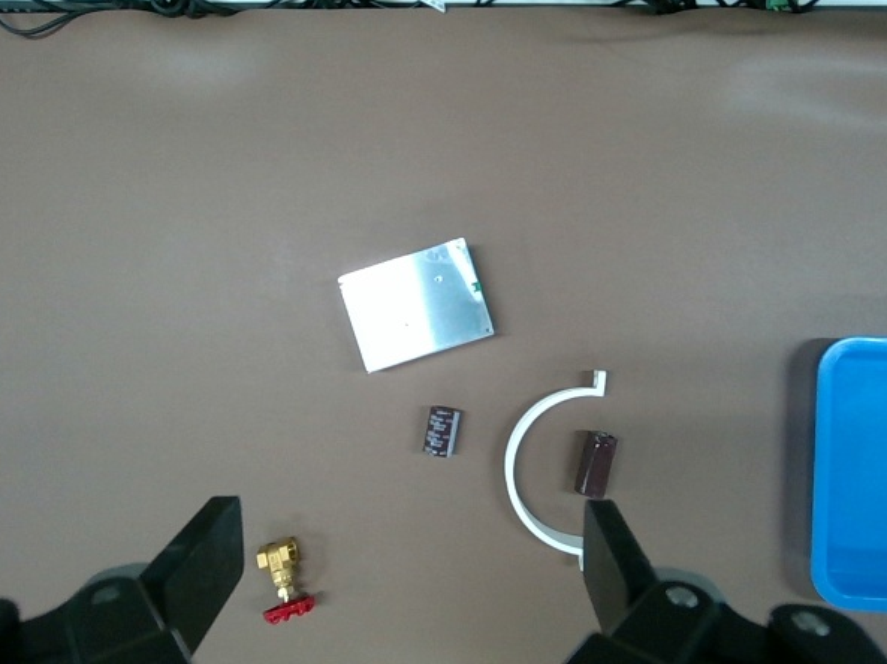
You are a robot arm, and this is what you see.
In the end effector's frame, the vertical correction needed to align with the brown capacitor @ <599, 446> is 11 cm down.
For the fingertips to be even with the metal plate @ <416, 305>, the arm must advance 41 cm.
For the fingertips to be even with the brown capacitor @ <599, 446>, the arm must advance 40 cm.
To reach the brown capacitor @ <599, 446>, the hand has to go right.
